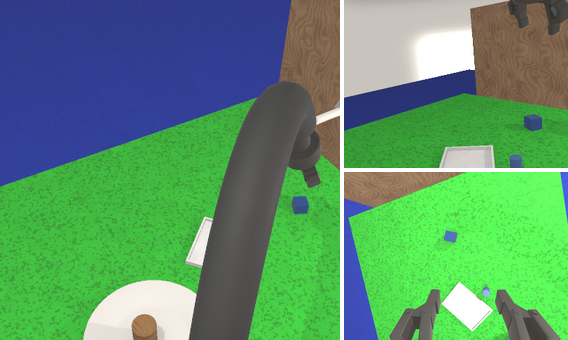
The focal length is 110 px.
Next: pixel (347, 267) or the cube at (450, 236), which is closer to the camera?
the cube at (450, 236)
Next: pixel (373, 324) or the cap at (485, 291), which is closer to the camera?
the cap at (485, 291)
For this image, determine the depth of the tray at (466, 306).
~38.8 cm
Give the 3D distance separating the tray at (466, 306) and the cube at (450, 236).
~24.2 cm
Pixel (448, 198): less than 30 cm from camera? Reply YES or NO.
NO
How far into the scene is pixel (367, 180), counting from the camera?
~42.4 cm
